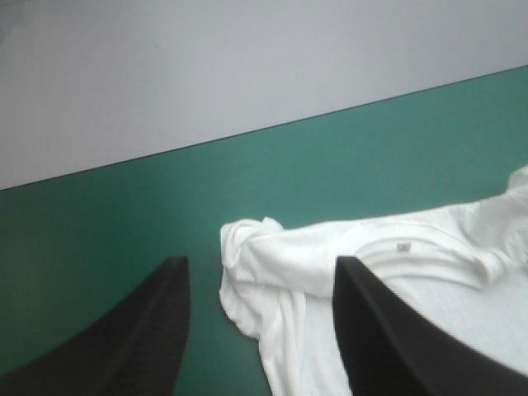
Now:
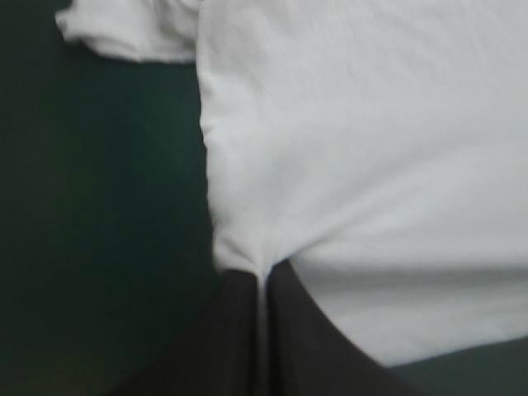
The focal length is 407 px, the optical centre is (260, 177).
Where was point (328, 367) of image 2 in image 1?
on the gripper
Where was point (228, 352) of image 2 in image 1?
on the gripper
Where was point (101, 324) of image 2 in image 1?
out of view
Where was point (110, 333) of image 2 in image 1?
out of view
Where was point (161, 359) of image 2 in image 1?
on the gripper
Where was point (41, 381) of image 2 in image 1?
out of view
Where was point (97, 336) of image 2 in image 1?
out of view
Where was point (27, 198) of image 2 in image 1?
out of view
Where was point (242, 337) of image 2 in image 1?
on the gripper
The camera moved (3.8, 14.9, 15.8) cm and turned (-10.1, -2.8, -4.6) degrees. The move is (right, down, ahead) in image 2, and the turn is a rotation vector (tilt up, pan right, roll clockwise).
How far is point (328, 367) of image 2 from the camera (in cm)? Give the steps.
Match in image 1: it moves with the camera, so can't triangulate
Depth by eye ~ 6.6 cm
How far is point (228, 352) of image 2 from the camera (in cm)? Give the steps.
Match in image 1: it moves with the camera, so can't triangulate
Depth by eye ~ 7.0 cm
